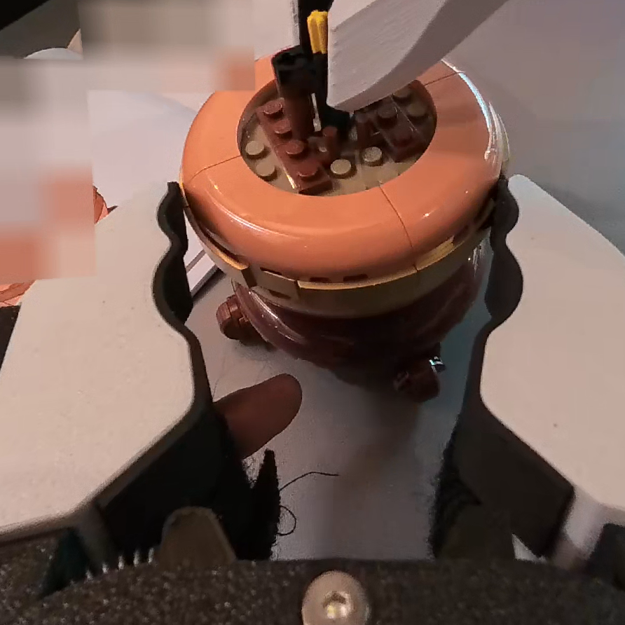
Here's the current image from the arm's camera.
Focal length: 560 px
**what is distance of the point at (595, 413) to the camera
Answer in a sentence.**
The camera is separated from the point at (595, 413) by 7.2 centimeters.

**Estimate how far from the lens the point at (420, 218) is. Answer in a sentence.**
In camera coordinates, the point at (420, 218) has a depth of 11.3 centimeters.

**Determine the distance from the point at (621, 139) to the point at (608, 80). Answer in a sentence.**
The actual distance between the point at (621, 139) and the point at (608, 80) is close to 3.6 centimeters.

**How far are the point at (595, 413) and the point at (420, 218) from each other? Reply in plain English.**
Straight-line distance, the point at (595, 413) to the point at (420, 218): 5.3 centimeters.

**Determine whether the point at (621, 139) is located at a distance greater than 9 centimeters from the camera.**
yes

